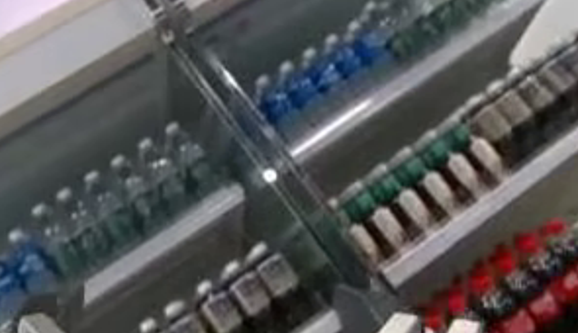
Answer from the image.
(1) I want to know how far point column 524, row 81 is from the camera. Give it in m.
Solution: Depth: 1.641 m.
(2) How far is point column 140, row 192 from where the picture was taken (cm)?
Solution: 141.4 cm from the camera.
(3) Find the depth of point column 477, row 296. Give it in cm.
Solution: Looks like 143.0 cm.
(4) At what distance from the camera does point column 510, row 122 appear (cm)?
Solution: About 159.8 cm from the camera.
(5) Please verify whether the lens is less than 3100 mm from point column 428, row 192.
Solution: Yes
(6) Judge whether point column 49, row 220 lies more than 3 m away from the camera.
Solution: No
